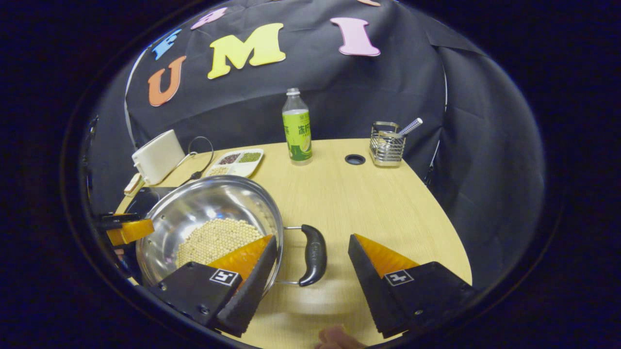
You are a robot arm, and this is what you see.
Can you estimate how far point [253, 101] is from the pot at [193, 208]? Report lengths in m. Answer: ~0.521 metres
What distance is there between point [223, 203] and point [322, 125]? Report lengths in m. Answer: ~0.510 metres
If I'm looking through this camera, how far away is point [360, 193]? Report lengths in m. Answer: ~0.295 metres
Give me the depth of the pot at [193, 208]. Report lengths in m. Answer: ~0.229 metres
